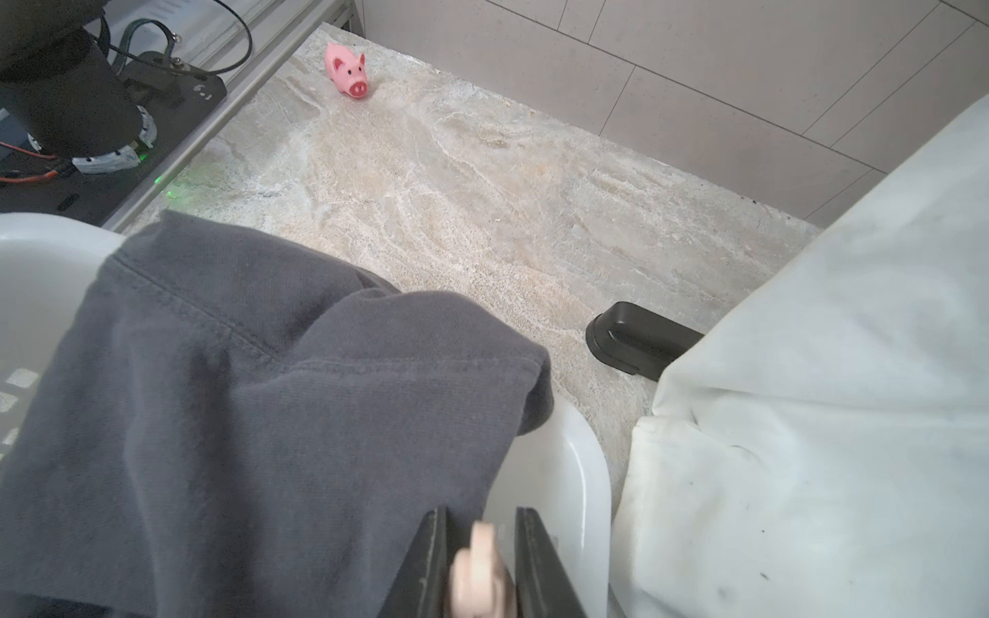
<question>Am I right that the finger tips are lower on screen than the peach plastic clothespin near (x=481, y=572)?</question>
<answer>No.</answer>
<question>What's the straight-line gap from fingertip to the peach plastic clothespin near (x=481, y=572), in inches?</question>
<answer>1.0 in.</answer>
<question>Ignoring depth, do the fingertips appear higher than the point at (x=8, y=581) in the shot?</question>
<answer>Yes.</answer>
